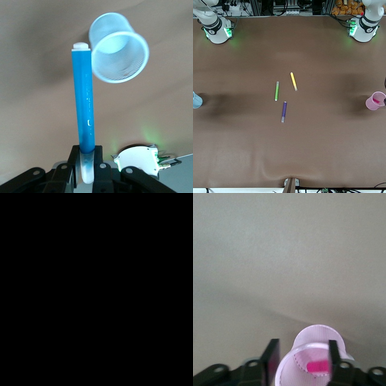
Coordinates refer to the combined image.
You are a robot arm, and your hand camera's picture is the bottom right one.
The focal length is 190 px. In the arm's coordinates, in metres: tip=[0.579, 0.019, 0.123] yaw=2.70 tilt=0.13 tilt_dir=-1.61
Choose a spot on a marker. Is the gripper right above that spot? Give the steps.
Marker: at (318, 365)
Going straight down, the gripper lands at: (306, 346)
Error right in the image ~ 0.009 m
Error up in the image ~ -0.049 m
Image right, in the arm's axes = (cos(yaw), sin(yaw)) = (cos(2.70), sin(2.70)) = (-0.904, 0.427)
Image up, in the arm's axes = (-sin(yaw), cos(yaw)) = (-0.427, -0.904)
Move = error right * image right + error up * image up = 0.009 * (-0.904, 0.427) + (-0.049) * (-0.427, -0.904) = (0.013, 0.048) m
Goal = tip + move = (0.579, 0.019) + (0.013, 0.048) = (0.592, 0.067) m
Distance to move = sqrt(0.013**2 + 0.048**2) = 0.050 m
Lined up (within 0.02 m)? 0.050 >= 0.02, so no
